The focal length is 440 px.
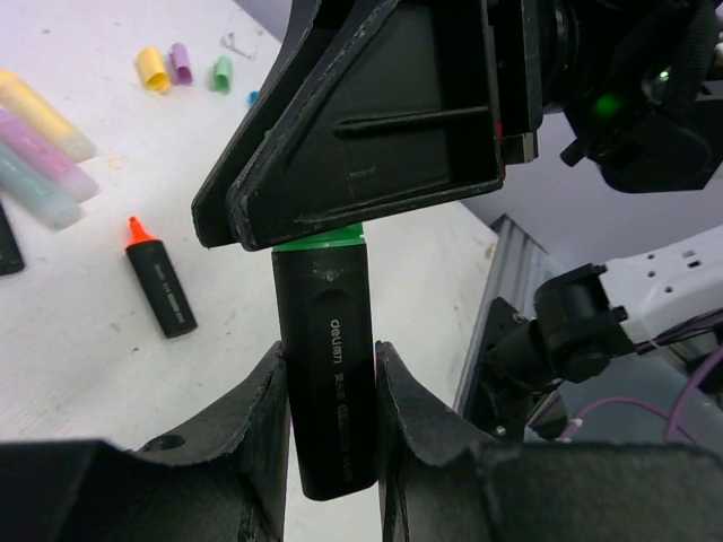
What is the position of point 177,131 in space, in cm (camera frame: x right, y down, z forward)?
(-18.2, -13.6, 41.6)

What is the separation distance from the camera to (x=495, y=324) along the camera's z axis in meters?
0.520

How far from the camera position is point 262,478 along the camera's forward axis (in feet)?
0.260

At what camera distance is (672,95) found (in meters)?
0.189

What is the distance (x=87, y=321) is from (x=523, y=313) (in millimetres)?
485

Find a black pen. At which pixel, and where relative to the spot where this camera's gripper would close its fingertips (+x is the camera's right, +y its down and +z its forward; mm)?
(328, 373), offset (-3, 2, -30)

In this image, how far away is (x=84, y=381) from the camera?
266 mm

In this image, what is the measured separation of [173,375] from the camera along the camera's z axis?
297mm

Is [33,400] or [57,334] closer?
[33,400]

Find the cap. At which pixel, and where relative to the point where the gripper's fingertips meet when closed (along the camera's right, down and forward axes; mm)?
(322, 236), offset (-4, -34, -33)

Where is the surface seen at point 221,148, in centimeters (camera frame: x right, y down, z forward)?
(-14.6, -12.6, 43.8)

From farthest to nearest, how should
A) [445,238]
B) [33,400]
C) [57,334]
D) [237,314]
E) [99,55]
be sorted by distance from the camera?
1. [445,238]
2. [99,55]
3. [237,314]
4. [57,334]
5. [33,400]

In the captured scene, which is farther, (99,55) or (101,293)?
(99,55)

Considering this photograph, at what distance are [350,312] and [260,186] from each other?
4.1 centimetres

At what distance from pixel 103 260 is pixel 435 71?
283 millimetres

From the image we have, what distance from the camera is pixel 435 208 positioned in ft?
1.991

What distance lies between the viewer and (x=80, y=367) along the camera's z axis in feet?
0.882

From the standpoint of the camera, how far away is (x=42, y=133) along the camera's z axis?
32.7 cm

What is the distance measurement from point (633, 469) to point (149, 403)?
0.993 ft
